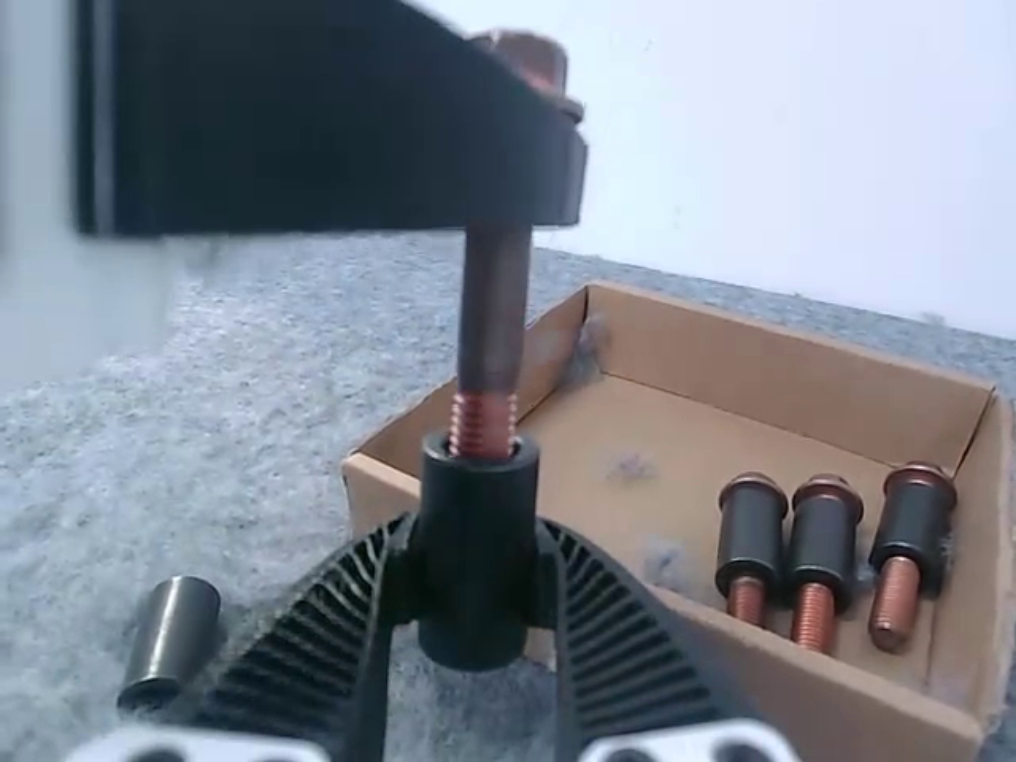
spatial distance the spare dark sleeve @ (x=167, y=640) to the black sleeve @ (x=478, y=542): 0.115 m
